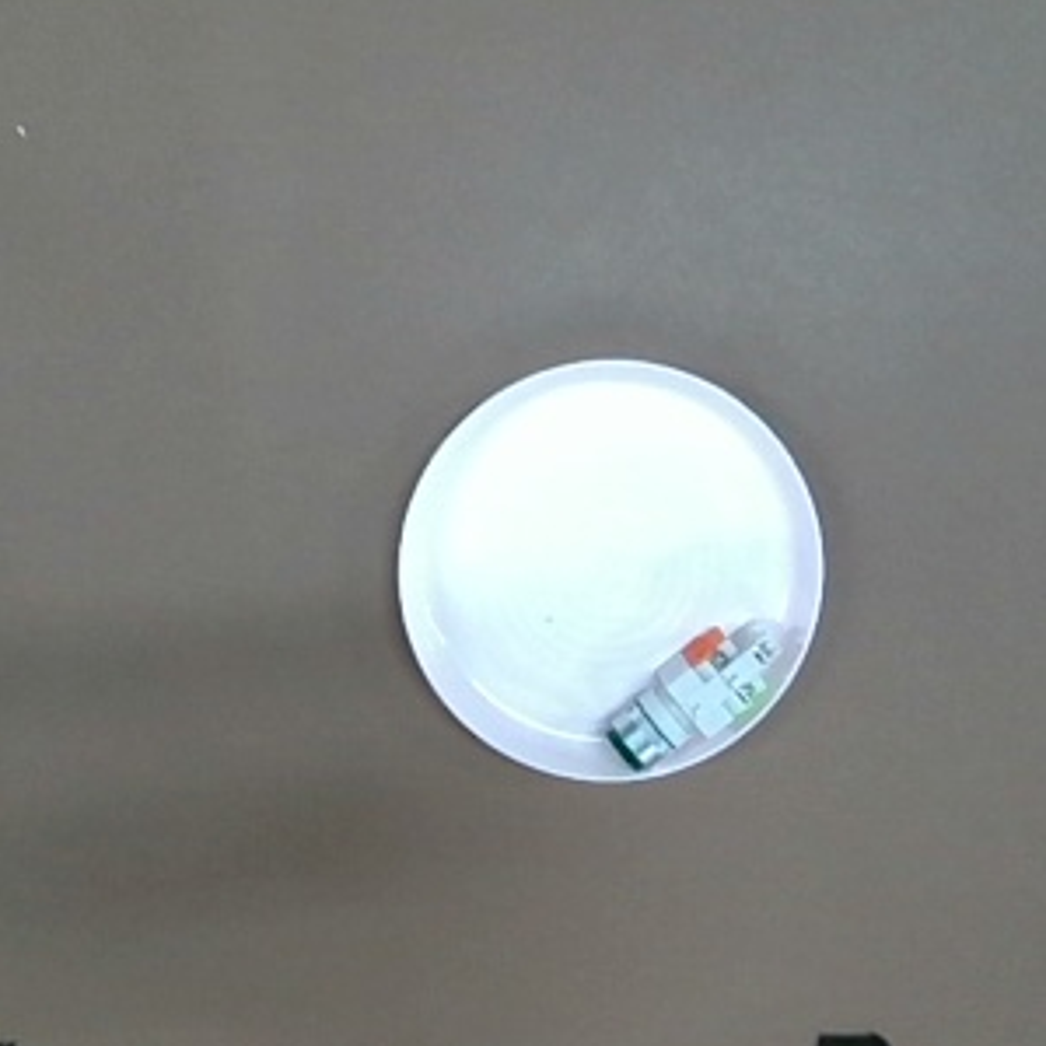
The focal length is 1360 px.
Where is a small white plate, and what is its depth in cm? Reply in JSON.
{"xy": [613, 512], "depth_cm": 59.9}
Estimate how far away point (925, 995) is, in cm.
62.4
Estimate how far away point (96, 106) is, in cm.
58.2
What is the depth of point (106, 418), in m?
0.598
